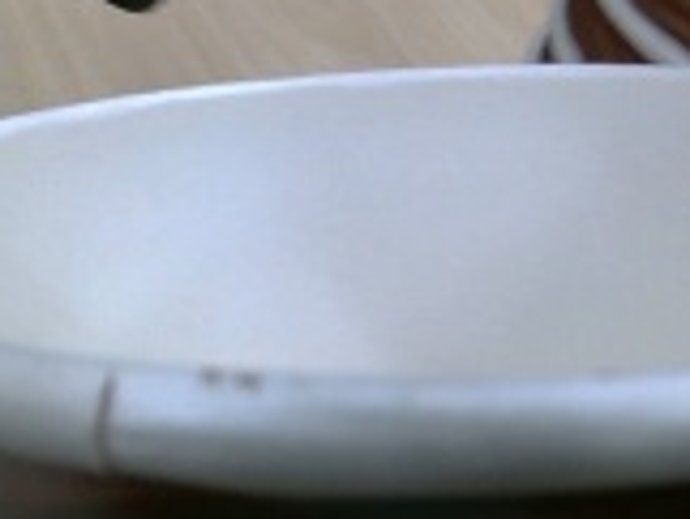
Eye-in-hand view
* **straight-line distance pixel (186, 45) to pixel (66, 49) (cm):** 4.2
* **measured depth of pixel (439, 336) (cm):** 10.1
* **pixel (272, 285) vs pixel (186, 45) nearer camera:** pixel (272, 285)
